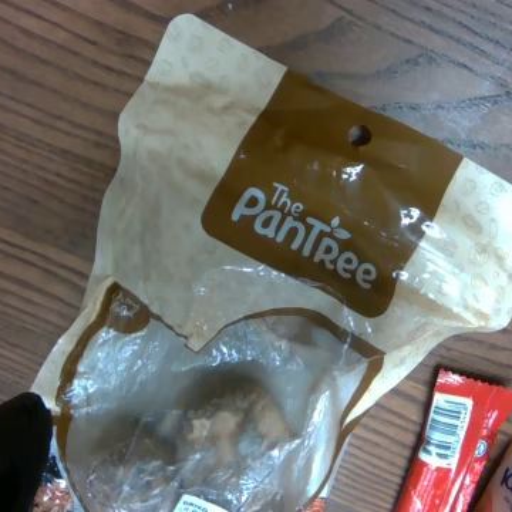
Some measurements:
Input: Distance and direction, both horizontal and vertical, from the gripper's aim to the tan PanTree snack bag at (315,243)?
Output: 1.1 centimeters to the right, 0.8 centimeters up
Input: On which side, left or right, of the fingers is the printed barcode at (450,411)?
Output: right
Input: How far forward is the printed barcode at (450,411), measured from the fingertips along where the gripper points?
Output: 7.1 centimeters
Input: How far is it, along the gripper's heading, from the fingertips to the tan PanTree snack bag at (315,243)?
Output: 7.0 centimeters
